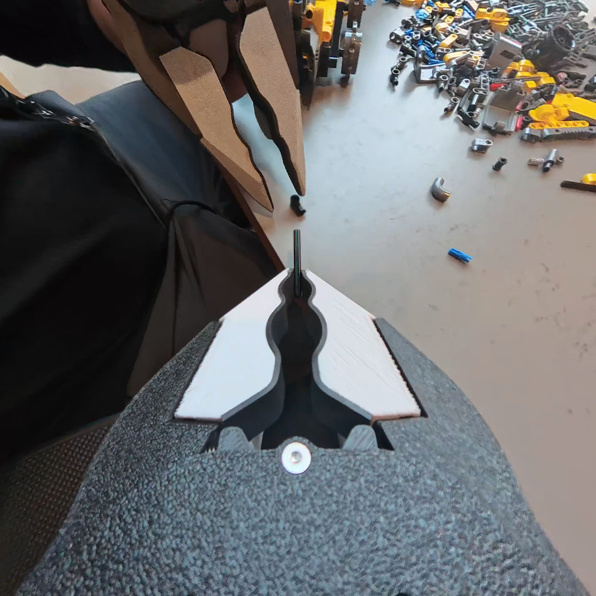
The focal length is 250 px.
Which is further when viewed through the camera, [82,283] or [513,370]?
[82,283]

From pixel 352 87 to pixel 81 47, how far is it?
0.241m

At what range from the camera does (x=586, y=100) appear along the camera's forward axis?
0.794ft

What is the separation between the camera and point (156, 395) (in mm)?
68

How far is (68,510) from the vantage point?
0.162 metres

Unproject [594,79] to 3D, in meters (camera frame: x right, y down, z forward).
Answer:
(0.304, -0.223, 0.256)

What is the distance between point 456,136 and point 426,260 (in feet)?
0.458

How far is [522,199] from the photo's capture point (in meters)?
0.211

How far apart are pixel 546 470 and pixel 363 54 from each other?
0.395 m

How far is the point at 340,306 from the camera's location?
0.104 meters

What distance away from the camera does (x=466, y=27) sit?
11.33 inches

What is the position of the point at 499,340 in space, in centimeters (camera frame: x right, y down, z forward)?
(13.8, 2.9, 17.0)

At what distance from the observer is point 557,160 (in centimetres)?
22.0

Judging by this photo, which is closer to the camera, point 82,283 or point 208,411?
point 208,411

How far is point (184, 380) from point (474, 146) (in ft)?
0.960

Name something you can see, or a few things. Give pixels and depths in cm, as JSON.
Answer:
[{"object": "thin black axle", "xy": [296, 255], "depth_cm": 16.0}, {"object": "yellow model vehicle", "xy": [325, 32], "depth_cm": 22.1}, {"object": "grey table", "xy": [422, 304], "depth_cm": 17.9}]

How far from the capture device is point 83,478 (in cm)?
16.9

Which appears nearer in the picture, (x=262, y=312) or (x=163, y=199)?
(x=262, y=312)
